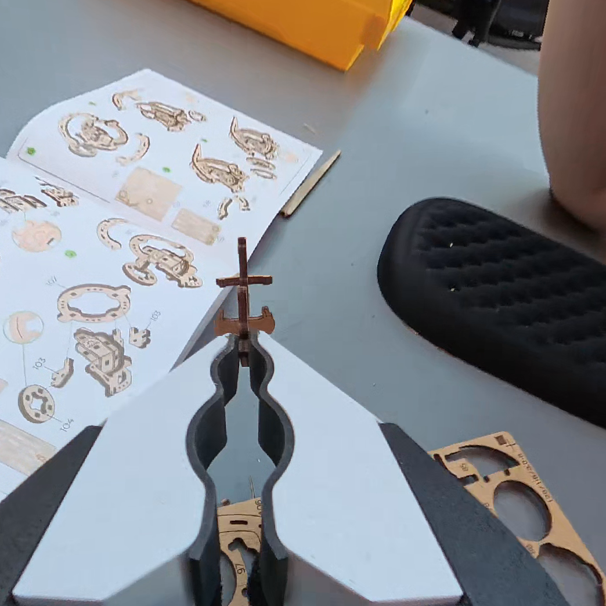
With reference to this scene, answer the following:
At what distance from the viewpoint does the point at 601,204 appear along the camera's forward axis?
0.375 m

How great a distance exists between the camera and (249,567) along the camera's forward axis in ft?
0.491

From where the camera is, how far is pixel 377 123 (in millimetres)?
416

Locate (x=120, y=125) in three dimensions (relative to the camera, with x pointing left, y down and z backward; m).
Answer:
(0.110, -0.100, -0.282)

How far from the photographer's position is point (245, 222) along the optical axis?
0.262 m

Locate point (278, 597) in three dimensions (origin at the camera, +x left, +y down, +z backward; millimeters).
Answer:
(4, 47, -68)

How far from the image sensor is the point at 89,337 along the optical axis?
17.9 centimetres

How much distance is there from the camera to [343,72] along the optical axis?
461mm

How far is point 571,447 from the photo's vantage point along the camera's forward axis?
242 millimetres

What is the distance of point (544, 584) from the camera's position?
0.212 ft

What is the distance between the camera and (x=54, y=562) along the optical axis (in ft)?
0.194
